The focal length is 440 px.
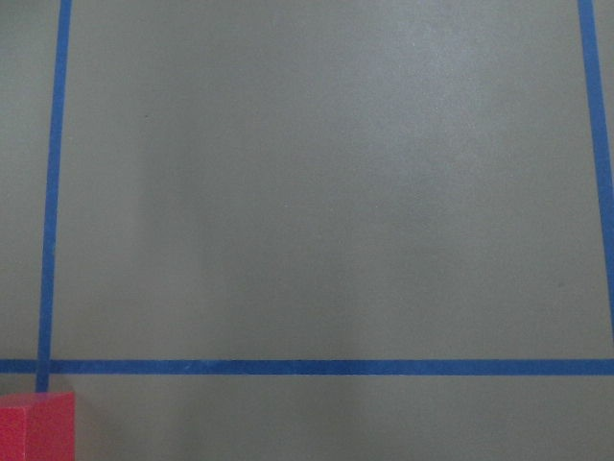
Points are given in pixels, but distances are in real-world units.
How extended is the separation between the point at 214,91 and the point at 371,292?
0.191m

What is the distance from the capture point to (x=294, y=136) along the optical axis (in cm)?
32.6

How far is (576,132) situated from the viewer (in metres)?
0.304

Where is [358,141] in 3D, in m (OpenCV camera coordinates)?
(0.037, -0.063, 0.320)

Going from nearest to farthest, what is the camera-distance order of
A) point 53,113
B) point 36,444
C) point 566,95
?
point 36,444, point 566,95, point 53,113

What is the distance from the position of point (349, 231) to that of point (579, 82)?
0.629ft

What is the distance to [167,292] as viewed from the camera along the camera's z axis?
0.320 meters

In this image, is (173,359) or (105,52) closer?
(173,359)

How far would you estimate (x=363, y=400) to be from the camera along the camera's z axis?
295mm

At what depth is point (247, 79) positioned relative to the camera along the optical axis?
33.6cm

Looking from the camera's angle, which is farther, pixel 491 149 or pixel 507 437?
pixel 491 149

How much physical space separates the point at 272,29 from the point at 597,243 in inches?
10.88

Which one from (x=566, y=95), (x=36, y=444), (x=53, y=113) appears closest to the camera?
(x=36, y=444)

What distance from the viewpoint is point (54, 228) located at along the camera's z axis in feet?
1.103

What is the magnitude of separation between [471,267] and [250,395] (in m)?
0.173

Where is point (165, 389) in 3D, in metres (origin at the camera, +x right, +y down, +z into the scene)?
(-0.099, 0.112, 0.310)

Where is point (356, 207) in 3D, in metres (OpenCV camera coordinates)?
(0.035, -0.015, 0.313)

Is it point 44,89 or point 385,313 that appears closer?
point 385,313

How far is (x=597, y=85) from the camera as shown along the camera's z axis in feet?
1.005

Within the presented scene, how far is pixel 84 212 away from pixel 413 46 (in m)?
0.275

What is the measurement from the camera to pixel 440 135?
31.4 centimetres

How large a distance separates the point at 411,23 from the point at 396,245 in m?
0.166

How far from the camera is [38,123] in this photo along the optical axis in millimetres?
350
